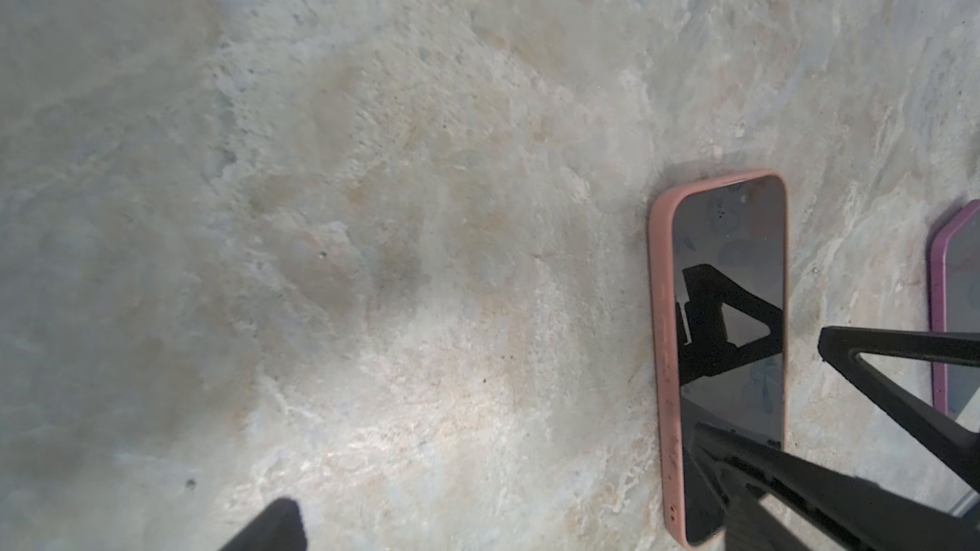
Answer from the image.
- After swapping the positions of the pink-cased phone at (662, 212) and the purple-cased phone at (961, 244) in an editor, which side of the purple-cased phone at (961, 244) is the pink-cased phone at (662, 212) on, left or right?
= right
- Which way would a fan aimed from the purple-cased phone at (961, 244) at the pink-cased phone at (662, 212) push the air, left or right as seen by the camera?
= left
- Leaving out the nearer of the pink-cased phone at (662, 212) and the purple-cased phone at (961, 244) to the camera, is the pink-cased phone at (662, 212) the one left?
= no
